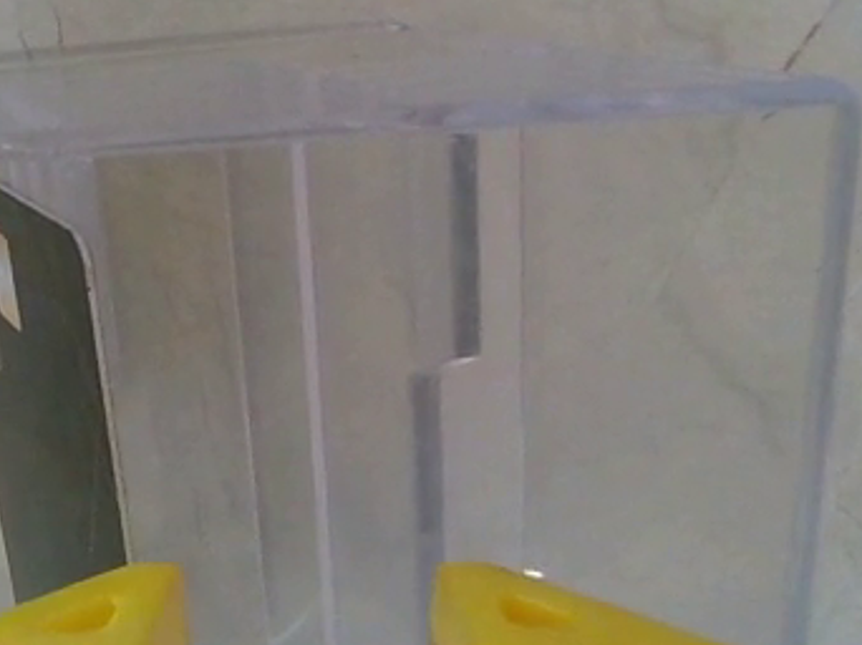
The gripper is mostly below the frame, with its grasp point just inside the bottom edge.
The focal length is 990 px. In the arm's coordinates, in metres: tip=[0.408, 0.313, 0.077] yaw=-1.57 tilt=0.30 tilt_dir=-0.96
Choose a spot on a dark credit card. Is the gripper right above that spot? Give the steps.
Dark credit card: at (34, 391)
Spot straight below the gripper: (207, 367)
Gap right in the picture: about -0.025 m
Gap up in the picture: about 0.005 m (measured in the arm's xy plane; from this camera angle, the point appears below the landing spot)
Picture right, in the arm's axes = (cos(yaw), sin(yaw)) = (cos(-1.57), sin(-1.57)) = (0.001, -1.000)
Picture up, in the arm's axes = (-sin(yaw), cos(yaw)) = (1.000, 0.001)
Move = gap right * picture right + gap up * picture up = -0.025 * (0.001, -1.000) + 0.005 * (1.000, 0.001) = (0.005, 0.025) m
Target = tip + move = (0.408, 0.313) + (0.005, 0.025) = (0.413, 0.338) m
Length of the move = sqrt(0.005^2 + 0.025^2) = 0.025 m
Lined up (within 0.02 m)? 0.025 >= 0.02, so no
